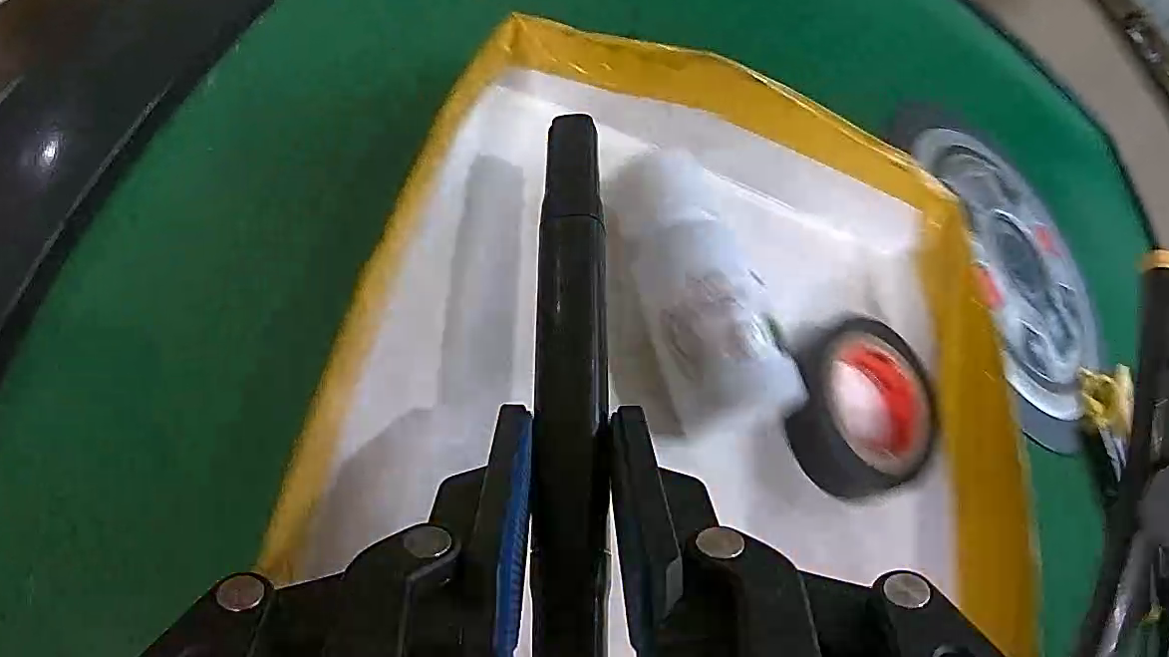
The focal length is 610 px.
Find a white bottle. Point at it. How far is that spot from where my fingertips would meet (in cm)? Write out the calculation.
Where the fingertips would meet: pixel (564, 422), depth ≈ 13.1 cm
White bottle: pixel (728, 369), depth ≈ 13.6 cm
Ahead = object depth - fingertip depth = 13.6 - 13.1 = 0.5 cm
Right of the fingertips ≈ 3.8 cm
Down from the fingertips ≈ -1.0 cm
Distance = √(ahead² + right² + down²) = √(0.5² + 3.8² + (-1.0)²) = 4.0 cm
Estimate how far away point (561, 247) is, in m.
0.133
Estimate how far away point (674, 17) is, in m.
0.266
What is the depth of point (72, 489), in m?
0.098
